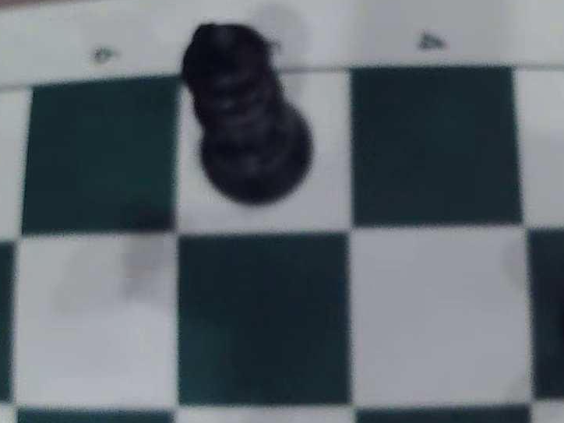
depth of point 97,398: 20cm
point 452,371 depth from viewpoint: 20cm
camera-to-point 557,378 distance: 19cm
